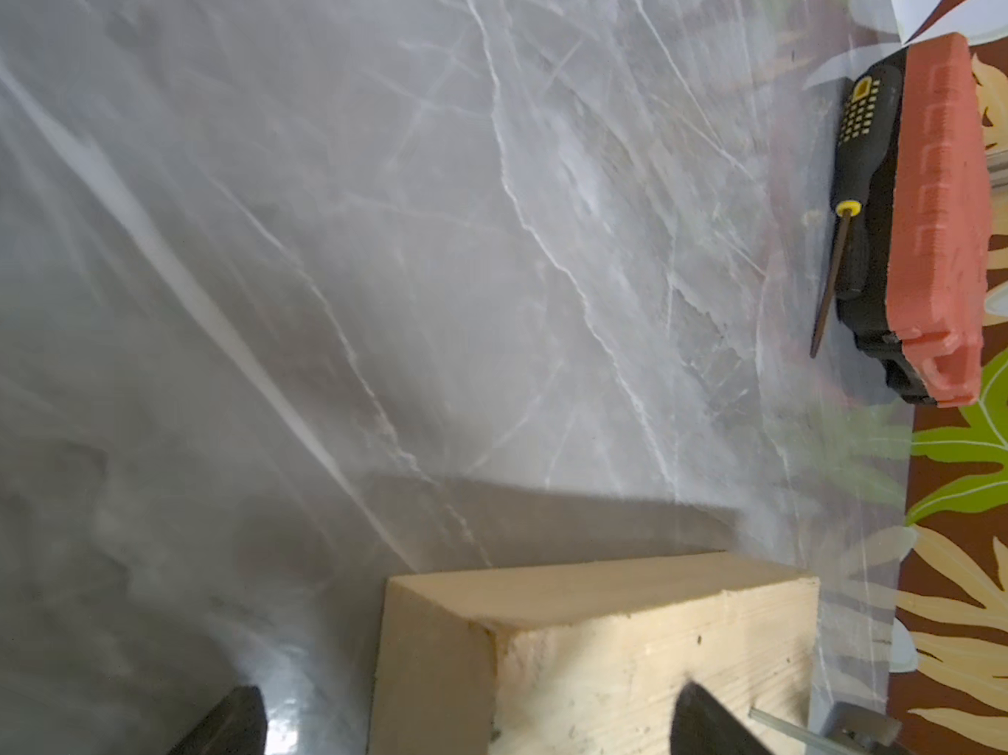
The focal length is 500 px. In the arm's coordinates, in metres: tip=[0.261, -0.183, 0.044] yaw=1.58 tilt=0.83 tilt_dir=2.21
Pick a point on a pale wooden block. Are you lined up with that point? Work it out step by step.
Pale wooden block: pixel (534, 670)
Where the gripper would land if lowered straight down: (466, 717)
Error right in the picture ~ 0.012 m
Error up in the picture ~ 0.007 m
Picture right, in the arm's axes = (cos(yaw), sin(yaw)) = (cos(1.58), sin(1.58)) = (-0.009, 1.000)
Picture up, in the arm's axes = (-sin(yaw), cos(yaw)) = (-1.000, -0.009)
Move = error right * picture right + error up * picture up = 0.012 * (-0.009, 1.000) + 0.007 * (-1.000, -0.009) = (-0.007, 0.012) m
New position = tip + move = (0.261, -0.183) + (-0.007, 0.012) = (0.254, -0.171) m
Distance to move = sqrt((-0.007)**2 + 0.012**2) = 0.014 m
Lined up (within 0.02 m)? 0.014 < 0.02, so yes
